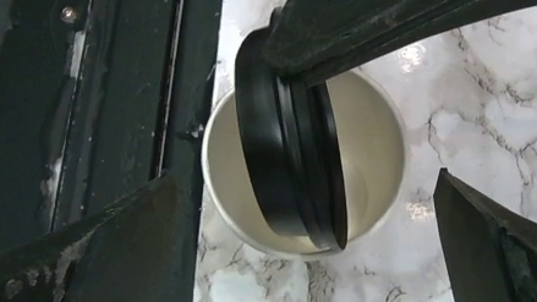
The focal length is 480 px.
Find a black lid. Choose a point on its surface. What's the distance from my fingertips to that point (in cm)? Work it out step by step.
Where the fingertips would meet: pixel (304, 190), depth ≈ 14.9 cm
Black lid: pixel (286, 117), depth ≈ 13.6 cm
Ahead = object depth − fingertip depth = 13.6 − 14.9 = -1.3 cm
Right of the fingertips ≈ -0.4 cm
Down from the fingertips ≈ -2.2 cm
Straight-line distance = √(ahead² + right² + down²) = √((-1.3)² + (-0.4)² + (-2.2)²) = 2.6 cm
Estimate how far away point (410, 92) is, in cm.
32.4
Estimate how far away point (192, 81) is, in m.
0.339
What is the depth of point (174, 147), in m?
0.326
